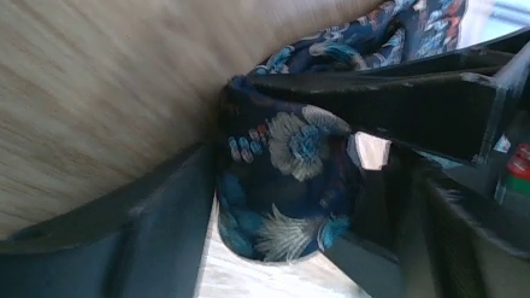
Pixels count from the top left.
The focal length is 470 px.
Prompt: the depth at the navy floral fabric necktie? (in cm)
Response: 12.4 cm

